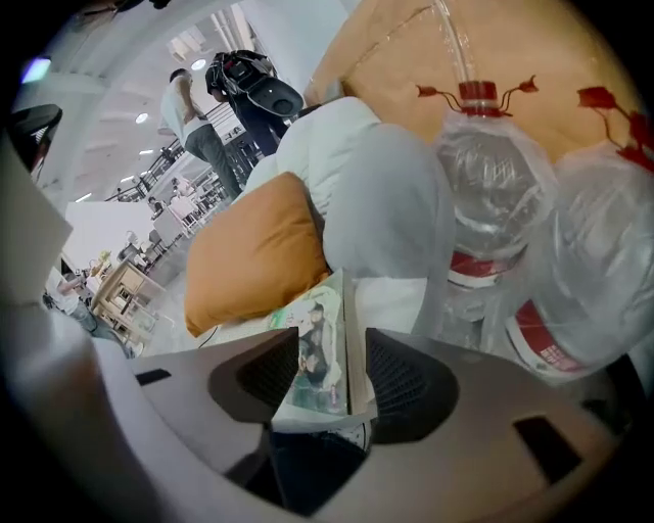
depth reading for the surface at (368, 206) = 0.174 m
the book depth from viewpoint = 0.138 m
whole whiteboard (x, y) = Not found
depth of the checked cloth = No checked cloth in view
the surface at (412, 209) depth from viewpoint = 0.137 m
